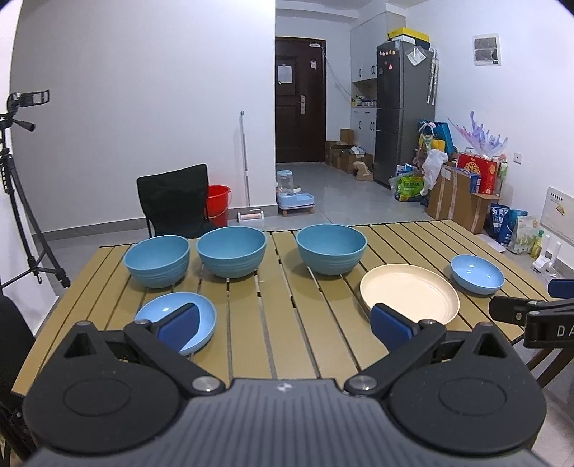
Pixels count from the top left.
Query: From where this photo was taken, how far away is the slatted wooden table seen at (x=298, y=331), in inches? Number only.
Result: 16.2
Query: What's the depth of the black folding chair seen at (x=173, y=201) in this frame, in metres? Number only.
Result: 1.175
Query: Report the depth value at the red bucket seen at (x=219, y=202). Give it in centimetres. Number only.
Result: 177.6
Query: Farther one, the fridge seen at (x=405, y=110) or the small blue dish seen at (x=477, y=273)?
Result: fridge
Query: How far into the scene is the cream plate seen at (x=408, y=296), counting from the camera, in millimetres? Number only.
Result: 471
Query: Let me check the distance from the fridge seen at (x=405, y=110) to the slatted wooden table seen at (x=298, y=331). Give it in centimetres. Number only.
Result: 287.5
